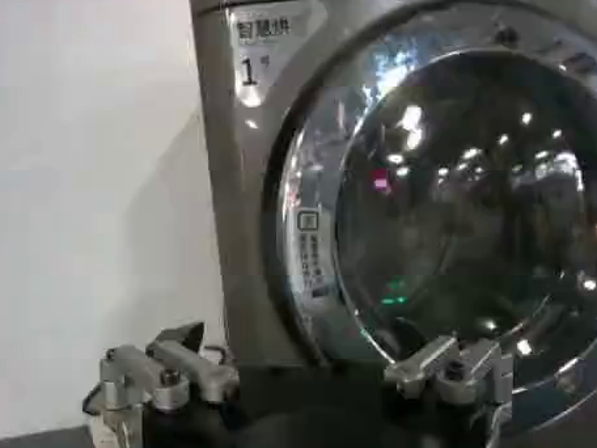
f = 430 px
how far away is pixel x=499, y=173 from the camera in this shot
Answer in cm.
63.2 centimetres
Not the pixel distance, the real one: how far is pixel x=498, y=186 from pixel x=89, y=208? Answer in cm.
119.6 centimetres
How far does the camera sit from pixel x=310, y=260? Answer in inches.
20.8 inches
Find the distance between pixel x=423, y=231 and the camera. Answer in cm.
62.5 centimetres
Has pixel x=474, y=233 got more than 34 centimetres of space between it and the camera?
Yes
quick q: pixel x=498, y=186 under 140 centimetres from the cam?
Yes
